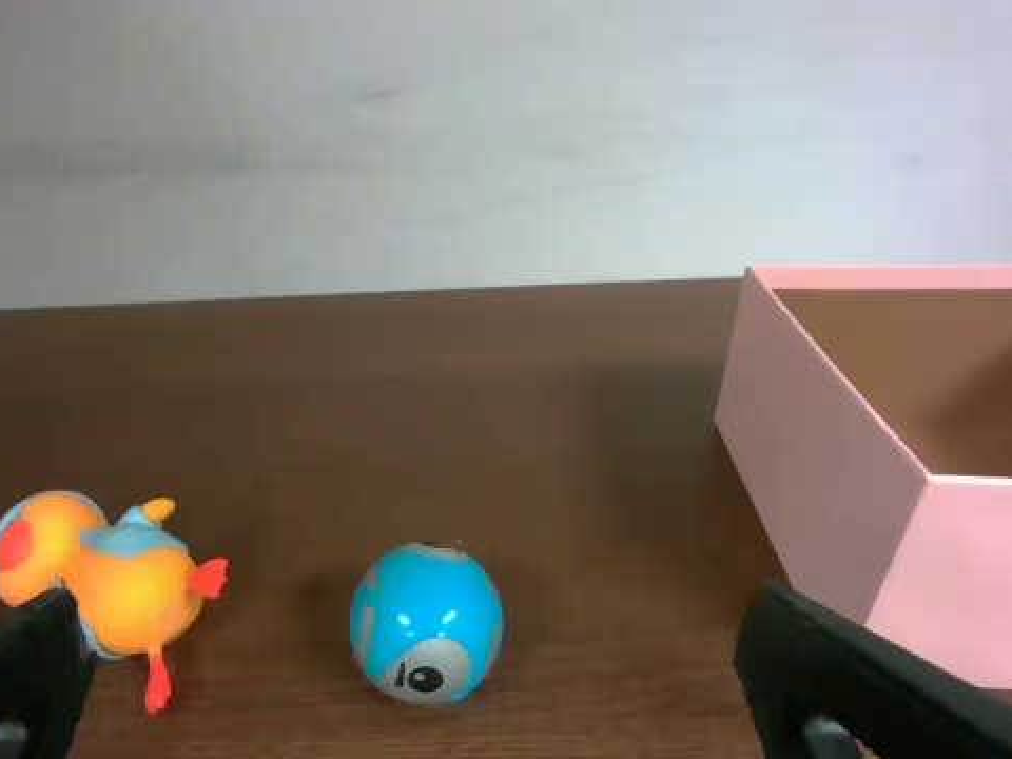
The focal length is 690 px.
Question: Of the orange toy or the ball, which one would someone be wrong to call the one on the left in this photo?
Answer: the ball

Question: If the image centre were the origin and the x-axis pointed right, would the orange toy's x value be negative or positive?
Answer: negative

